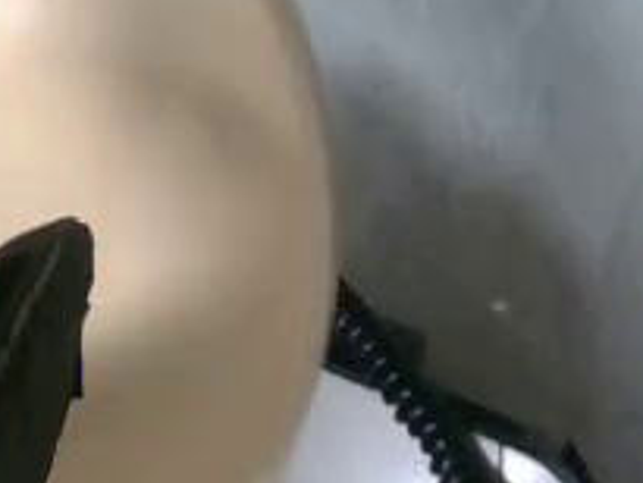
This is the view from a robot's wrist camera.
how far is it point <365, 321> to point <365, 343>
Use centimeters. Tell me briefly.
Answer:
Between point <365, 321> and point <365, 343>, the distance is 1.2 cm.
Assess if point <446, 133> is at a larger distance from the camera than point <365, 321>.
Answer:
Yes.
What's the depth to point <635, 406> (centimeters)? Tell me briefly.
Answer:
Along the camera's viewing axis, point <635, 406> is 66.9 cm out.
